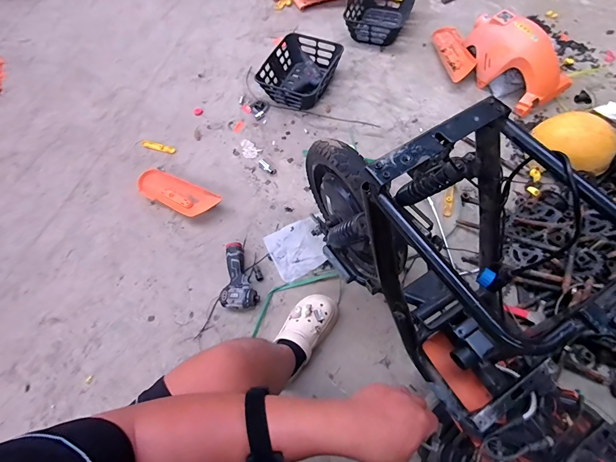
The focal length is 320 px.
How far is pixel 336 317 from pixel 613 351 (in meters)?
0.748

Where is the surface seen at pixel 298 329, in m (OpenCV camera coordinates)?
(-0.025, 0.277, 0.899)

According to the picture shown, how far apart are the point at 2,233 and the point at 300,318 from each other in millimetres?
1168

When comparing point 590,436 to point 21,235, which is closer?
point 590,436

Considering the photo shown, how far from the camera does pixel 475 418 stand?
0.574m

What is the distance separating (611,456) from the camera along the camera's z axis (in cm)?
59.0

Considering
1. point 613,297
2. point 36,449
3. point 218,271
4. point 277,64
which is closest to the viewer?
point 36,449

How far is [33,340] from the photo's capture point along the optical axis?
3.354ft

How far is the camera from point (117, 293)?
1057mm

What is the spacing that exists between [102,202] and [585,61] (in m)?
2.145

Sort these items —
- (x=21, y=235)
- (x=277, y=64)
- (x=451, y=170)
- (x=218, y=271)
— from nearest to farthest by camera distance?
1. (x=451, y=170)
2. (x=218, y=271)
3. (x=21, y=235)
4. (x=277, y=64)

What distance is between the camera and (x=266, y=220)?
114.5 centimetres

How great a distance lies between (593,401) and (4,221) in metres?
2.022

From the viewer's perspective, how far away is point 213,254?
1095 mm

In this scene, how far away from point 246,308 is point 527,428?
73.3 cm

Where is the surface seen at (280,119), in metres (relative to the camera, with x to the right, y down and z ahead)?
(-0.114, -0.469, 1.348)

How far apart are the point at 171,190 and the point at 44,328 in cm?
60.0

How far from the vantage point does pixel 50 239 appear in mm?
1178

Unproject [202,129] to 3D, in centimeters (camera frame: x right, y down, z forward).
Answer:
(-44.8, -43.1, 135.7)

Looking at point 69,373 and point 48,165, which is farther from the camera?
point 48,165

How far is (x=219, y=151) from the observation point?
4.280 ft

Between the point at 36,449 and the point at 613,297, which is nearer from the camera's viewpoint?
the point at 36,449

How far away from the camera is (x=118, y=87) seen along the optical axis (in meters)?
1.492
